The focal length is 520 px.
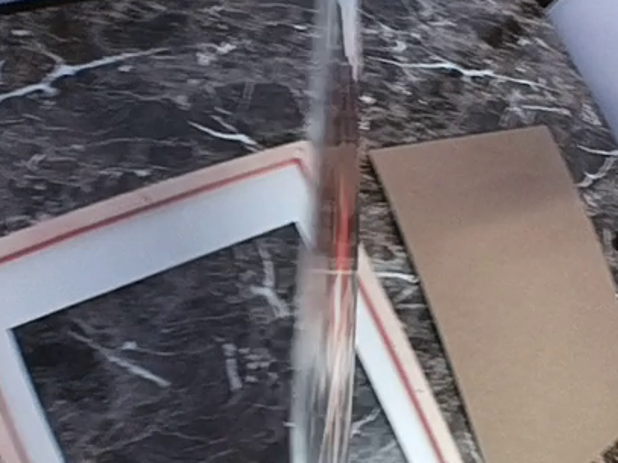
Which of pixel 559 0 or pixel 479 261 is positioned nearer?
pixel 479 261

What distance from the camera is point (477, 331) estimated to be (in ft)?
1.61

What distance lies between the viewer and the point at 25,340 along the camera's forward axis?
1.124 ft

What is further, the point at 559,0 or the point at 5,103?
the point at 559,0

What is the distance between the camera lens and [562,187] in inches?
24.44

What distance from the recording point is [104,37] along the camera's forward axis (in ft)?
1.49

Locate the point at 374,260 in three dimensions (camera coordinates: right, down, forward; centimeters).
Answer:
(6.0, 2.6, 47.9)

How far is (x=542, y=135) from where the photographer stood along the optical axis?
0.64m

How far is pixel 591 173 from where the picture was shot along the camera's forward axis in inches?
26.11

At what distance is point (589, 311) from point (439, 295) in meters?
0.23

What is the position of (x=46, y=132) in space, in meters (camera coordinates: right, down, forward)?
(-0.224, -0.087, 0.403)

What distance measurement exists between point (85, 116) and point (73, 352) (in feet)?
0.67

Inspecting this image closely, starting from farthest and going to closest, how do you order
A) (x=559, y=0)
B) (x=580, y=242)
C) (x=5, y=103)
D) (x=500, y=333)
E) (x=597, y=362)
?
1. (x=559, y=0)
2. (x=580, y=242)
3. (x=597, y=362)
4. (x=500, y=333)
5. (x=5, y=103)

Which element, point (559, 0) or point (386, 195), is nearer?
point (386, 195)

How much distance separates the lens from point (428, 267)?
1.625 ft

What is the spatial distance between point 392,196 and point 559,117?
350mm

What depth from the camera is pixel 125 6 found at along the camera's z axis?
0.47 meters

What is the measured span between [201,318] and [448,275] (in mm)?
245

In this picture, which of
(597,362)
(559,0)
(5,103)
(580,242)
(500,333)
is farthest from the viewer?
(559,0)

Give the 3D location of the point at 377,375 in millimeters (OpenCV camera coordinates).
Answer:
(59, 124, 435)

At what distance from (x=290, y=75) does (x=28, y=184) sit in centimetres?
27.8

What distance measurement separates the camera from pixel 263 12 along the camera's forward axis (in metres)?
0.54

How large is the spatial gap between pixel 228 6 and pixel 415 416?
1.479 ft
